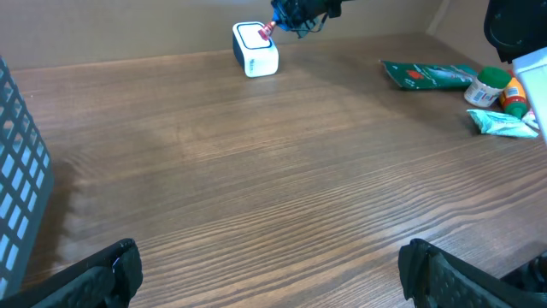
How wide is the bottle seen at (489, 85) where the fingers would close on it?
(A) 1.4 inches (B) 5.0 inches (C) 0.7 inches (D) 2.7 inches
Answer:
D
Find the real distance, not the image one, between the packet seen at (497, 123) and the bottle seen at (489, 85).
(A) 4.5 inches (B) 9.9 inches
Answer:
A
